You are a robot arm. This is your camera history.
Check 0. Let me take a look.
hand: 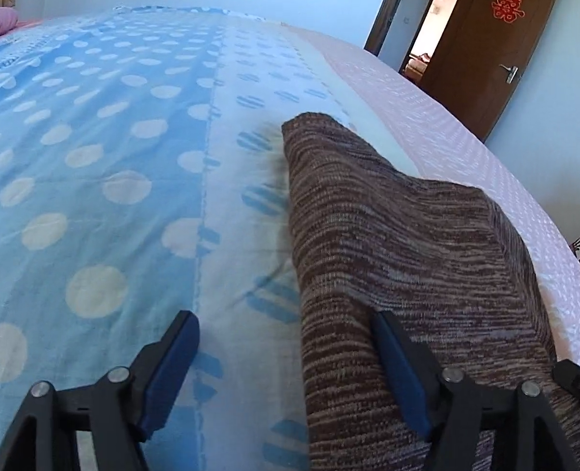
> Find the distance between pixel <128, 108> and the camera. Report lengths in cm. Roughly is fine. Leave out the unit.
22
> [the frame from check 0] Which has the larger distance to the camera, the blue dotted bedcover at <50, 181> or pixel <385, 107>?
pixel <385, 107>
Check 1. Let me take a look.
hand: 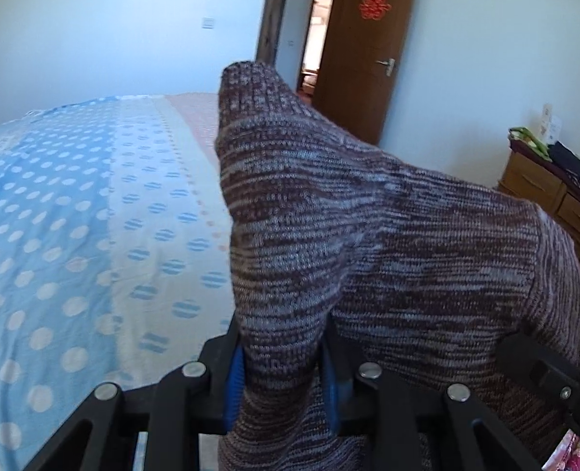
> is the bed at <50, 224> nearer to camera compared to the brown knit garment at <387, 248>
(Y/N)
N
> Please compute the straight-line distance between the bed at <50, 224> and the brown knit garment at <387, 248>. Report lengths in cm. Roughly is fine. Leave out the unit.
47
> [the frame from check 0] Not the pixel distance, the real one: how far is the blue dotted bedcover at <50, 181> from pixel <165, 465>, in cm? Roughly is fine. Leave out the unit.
18
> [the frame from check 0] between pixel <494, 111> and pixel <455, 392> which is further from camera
pixel <494, 111>
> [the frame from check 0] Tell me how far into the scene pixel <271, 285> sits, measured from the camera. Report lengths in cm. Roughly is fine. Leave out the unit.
14
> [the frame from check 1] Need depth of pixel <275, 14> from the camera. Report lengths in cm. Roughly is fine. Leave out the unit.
324
